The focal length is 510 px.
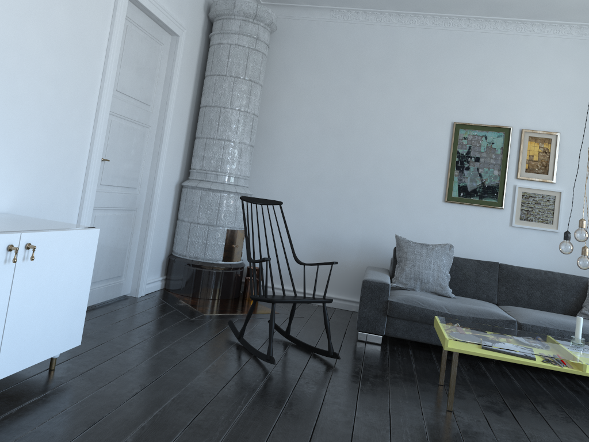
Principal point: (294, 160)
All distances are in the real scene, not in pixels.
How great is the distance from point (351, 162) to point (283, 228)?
3.25 ft

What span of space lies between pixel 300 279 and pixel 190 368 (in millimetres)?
2456

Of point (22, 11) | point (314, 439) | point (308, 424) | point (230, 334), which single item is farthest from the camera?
point (230, 334)

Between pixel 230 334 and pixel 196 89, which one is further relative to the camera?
pixel 196 89

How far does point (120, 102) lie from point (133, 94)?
19cm

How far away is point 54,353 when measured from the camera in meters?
2.45

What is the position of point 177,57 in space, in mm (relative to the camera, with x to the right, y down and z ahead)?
(-1063, -932, 4600)

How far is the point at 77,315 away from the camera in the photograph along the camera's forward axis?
102 inches

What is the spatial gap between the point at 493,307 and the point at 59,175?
3.43 metres

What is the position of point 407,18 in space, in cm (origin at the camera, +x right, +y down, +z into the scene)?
(118, -148, 530)

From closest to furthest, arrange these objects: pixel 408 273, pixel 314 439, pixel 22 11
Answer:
1. pixel 314 439
2. pixel 22 11
3. pixel 408 273

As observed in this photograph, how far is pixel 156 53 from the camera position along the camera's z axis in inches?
172

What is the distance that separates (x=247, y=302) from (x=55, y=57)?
2840 millimetres

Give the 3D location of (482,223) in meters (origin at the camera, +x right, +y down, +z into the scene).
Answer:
(1.86, 0.62, 4.99)

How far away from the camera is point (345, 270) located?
5.18m

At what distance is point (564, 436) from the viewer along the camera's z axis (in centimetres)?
265

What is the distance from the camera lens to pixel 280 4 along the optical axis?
5.47m

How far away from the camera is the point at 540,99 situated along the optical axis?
502cm

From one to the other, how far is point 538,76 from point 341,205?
234 cm

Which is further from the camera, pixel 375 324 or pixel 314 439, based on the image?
pixel 375 324

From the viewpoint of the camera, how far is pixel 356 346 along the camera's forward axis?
3823mm

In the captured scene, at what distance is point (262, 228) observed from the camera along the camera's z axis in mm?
5379
